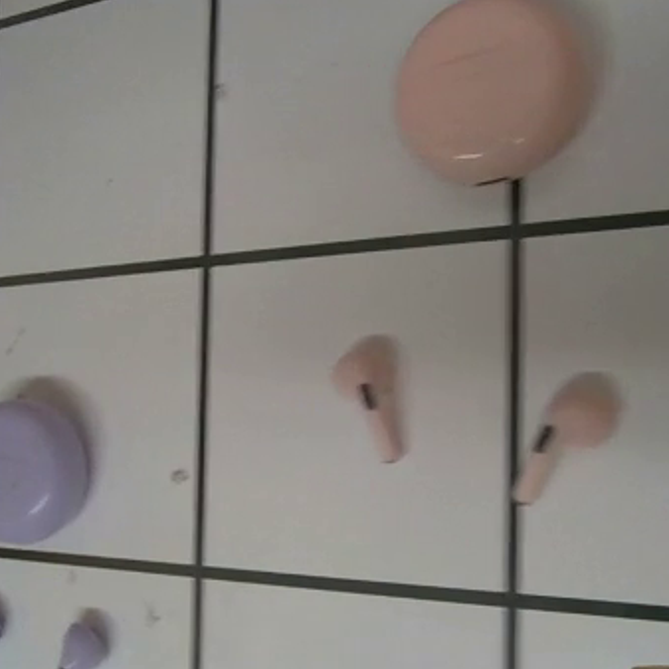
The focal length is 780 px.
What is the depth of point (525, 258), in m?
0.21
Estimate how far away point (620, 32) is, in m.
0.20
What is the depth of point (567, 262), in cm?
20.8
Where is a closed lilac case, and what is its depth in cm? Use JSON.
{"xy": [22, 474], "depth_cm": 25.8}
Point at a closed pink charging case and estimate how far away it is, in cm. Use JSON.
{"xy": [491, 88], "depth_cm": 19.8}
